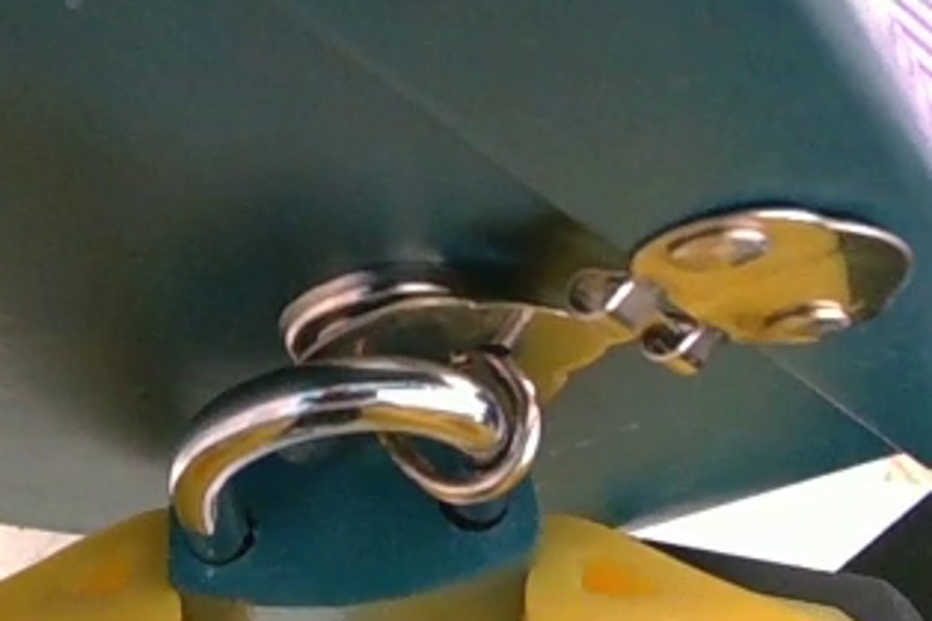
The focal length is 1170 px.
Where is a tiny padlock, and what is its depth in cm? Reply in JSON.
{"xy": [351, 497], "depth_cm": 7.8}
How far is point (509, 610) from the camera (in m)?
0.08
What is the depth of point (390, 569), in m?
0.07
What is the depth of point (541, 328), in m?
0.07
